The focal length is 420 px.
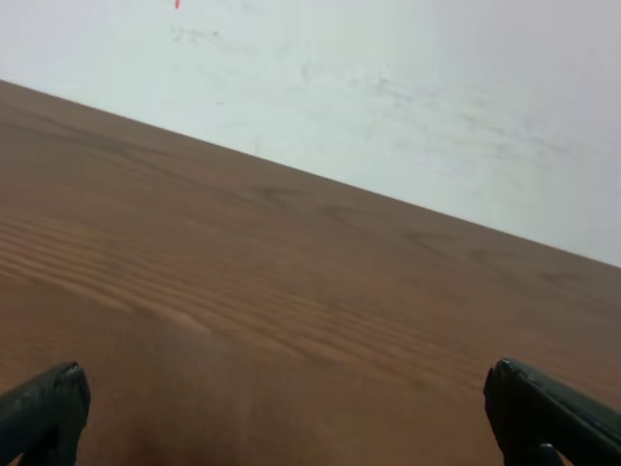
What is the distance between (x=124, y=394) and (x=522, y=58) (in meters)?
0.56

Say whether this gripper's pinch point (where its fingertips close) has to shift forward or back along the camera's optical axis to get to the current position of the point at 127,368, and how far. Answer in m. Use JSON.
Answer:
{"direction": "forward", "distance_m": 0.171}

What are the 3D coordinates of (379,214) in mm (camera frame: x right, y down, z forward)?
(91, -25, 566)

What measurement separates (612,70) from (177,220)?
549mm

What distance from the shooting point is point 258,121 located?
56.5 centimetres

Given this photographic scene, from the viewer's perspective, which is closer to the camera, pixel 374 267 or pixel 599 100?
pixel 374 267

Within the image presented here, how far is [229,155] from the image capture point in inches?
22.41

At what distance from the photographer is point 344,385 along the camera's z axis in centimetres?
31.2

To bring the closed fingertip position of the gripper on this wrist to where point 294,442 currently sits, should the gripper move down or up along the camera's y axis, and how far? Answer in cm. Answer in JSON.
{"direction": "down", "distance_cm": 9.7}

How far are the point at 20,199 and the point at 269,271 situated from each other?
0.24 meters

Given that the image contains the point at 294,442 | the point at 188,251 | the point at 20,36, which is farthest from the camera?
the point at 20,36

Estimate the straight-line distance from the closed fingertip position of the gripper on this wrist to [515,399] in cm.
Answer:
4.8

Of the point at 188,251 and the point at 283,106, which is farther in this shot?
the point at 283,106

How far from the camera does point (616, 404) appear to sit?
1.305 feet

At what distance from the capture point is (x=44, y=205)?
0.37 metres

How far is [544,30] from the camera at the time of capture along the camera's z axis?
0.51m

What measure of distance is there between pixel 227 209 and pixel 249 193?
5.3 centimetres

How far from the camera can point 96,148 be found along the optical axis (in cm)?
47.8

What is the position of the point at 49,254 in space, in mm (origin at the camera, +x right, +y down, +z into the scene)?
(-209, 17, 324)

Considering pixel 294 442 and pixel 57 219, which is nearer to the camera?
pixel 294 442

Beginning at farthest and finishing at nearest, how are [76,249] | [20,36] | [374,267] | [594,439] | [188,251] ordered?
[20,36]
[374,267]
[188,251]
[76,249]
[594,439]

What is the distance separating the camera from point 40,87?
1.796 feet

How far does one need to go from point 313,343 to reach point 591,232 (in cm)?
52.6

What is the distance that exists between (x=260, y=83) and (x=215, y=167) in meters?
0.12

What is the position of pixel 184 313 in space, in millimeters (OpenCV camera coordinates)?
(-97, 62, 318)

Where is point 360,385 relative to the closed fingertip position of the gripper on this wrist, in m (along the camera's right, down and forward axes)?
(0.043, 0.080, 0.222)

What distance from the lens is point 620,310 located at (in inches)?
22.18
